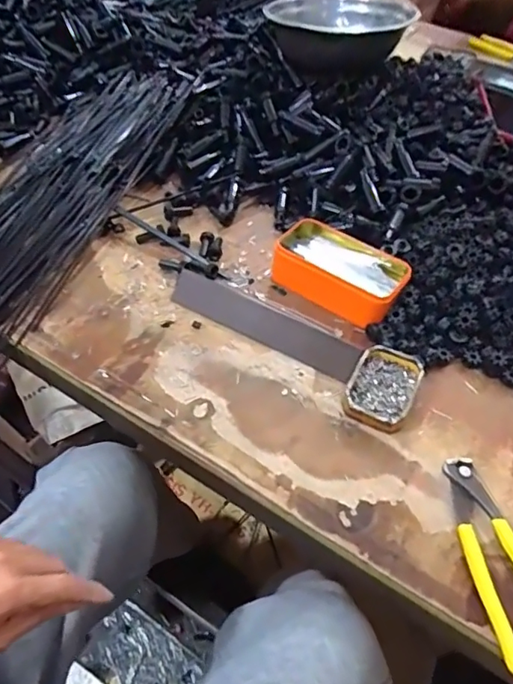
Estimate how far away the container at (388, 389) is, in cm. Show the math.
Opposite edges: (399, 351), (369, 426)
True size ≈ 8.0 cm
Apparent size = √((399 - 369)² + (426 - 351)²) = 81 px
Focal length ≈ 530 px
Distance from the camera = focal length · true size / apparent size = 530 · 8.0 / 81 = 52.3 cm
